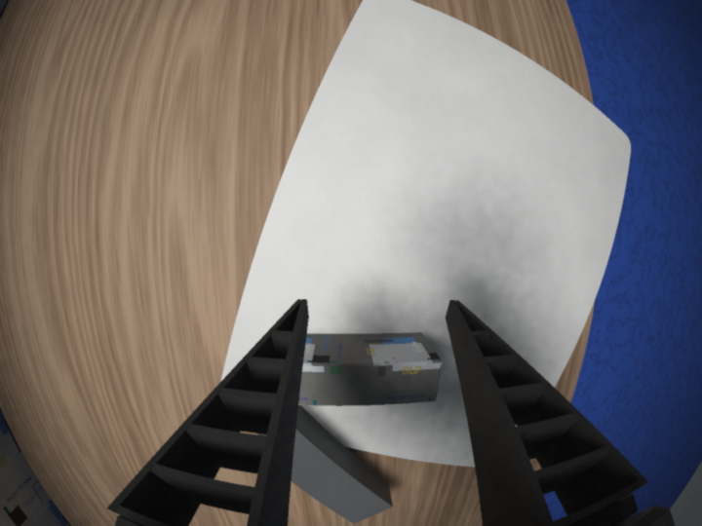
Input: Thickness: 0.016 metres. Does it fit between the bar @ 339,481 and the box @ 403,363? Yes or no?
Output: Yes
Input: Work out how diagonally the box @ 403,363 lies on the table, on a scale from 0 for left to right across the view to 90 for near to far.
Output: About 1°
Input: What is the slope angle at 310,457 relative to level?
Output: About 0°
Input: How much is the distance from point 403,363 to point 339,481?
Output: About 0.101 metres
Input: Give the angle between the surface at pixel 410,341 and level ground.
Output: About 90°
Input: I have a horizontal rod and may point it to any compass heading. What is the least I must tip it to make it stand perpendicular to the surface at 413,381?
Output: About 90°
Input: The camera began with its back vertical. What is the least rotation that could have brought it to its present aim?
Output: About 82°
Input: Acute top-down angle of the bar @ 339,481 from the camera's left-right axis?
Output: About 53°
